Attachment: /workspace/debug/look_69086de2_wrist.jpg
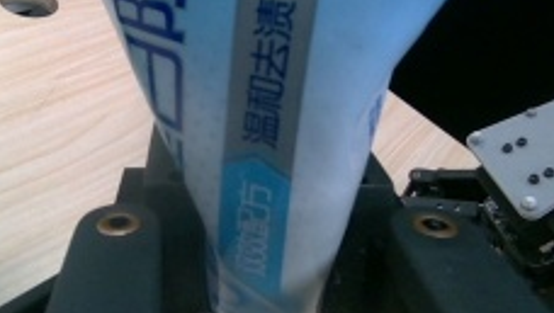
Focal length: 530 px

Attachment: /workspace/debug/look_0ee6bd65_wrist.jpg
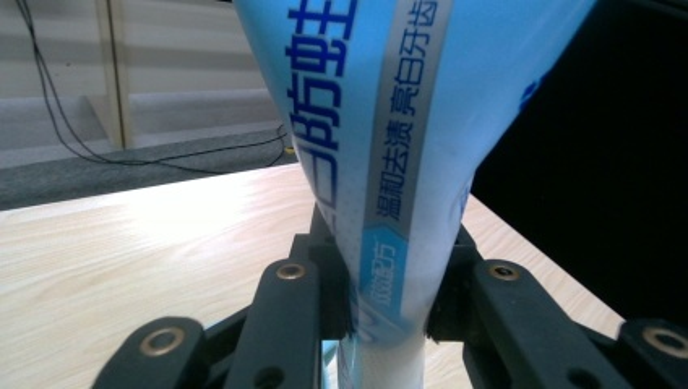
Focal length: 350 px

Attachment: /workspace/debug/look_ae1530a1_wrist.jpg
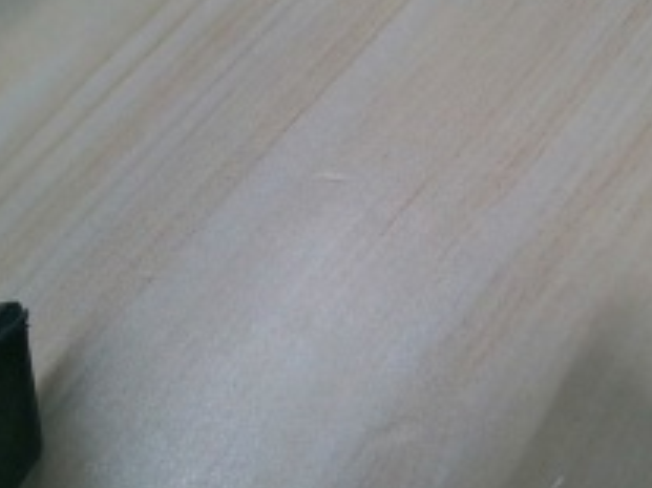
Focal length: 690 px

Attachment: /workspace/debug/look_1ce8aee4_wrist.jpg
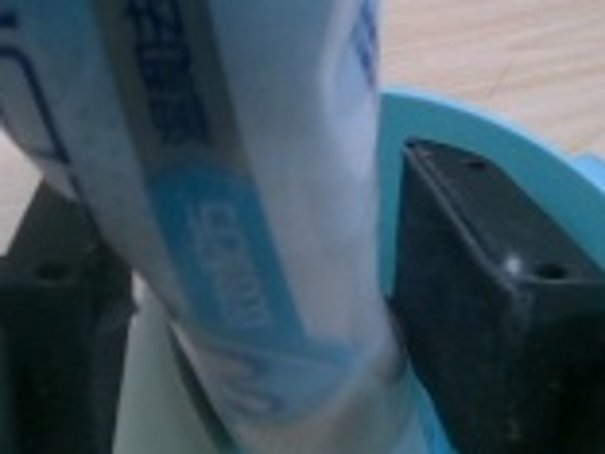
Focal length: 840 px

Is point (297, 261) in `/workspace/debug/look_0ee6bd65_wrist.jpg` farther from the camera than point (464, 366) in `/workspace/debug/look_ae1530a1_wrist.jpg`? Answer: no
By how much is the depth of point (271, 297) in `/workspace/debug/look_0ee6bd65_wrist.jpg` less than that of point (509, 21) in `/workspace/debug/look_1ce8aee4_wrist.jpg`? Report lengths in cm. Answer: 30.1 centimetres
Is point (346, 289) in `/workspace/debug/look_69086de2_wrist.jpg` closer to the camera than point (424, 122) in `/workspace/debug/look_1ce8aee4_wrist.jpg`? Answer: yes
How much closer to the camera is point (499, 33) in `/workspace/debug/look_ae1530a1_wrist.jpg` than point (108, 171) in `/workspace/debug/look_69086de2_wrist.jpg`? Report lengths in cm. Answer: 19.0 centimetres
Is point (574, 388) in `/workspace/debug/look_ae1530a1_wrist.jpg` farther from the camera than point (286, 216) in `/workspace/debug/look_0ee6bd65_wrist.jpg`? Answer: no
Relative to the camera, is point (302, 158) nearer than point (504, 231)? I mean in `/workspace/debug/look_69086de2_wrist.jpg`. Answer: yes
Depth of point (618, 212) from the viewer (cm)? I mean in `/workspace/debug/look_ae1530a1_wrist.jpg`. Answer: 11.7 centimetres
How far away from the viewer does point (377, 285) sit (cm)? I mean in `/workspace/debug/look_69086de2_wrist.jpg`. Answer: 8.6 centimetres
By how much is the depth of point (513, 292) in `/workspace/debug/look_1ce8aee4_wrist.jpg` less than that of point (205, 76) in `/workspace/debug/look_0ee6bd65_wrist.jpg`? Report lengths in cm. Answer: 133.5 centimetres
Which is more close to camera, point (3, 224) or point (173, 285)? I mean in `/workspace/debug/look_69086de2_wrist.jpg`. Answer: point (173, 285)
